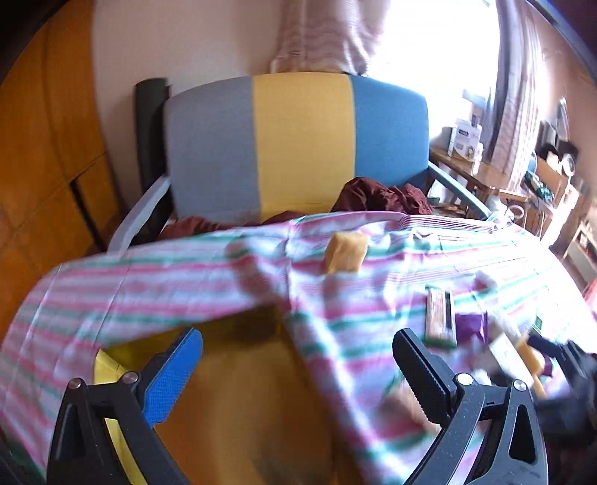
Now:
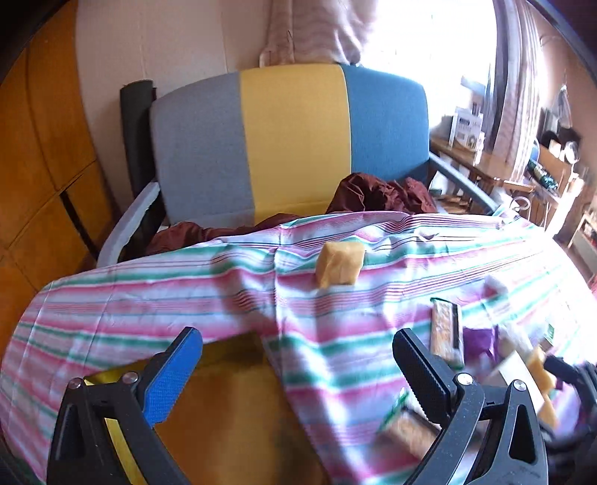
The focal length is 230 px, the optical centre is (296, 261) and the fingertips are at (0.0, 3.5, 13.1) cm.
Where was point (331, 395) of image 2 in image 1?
[339, 365]
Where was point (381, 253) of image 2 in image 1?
[382, 247]
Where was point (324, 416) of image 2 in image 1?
[333, 384]
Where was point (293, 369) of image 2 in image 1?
[305, 341]
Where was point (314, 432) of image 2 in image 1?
[325, 397]
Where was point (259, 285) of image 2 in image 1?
[272, 270]
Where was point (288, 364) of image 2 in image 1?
[300, 336]
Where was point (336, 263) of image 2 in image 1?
[343, 250]
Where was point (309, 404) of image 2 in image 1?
[319, 372]
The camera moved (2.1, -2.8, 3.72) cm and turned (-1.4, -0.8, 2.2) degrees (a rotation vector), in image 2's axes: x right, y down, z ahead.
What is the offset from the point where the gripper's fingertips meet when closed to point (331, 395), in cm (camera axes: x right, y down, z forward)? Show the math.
Same point in image 1: (339, 365)
Lens distortion: too large to triangulate
Depth by eye ≈ 21.0 cm
Right of the camera ≈ 3.6 cm
Down from the camera ≈ 14.1 cm
Offset = (right, down, depth) - fingertips = (3.6, 14.1, 21.0) - (0.0, 3.5, 13.1) = (3.6, 10.6, 7.9) cm
Between the fingers? no
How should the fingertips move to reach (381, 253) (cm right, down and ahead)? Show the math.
Same point in image 1: (382, 247)
Lens distortion: too large to triangulate
Depth by eye ≈ 34.4 cm
Right of the camera ≈ 13.3 cm
Down from the camera ≈ -1.1 cm
Offset = (right, down, depth) - fingertips = (13.3, -1.1, 34.4) - (0.0, 3.5, 13.1) = (13.3, -4.6, 21.3) cm
Between the fingers? no
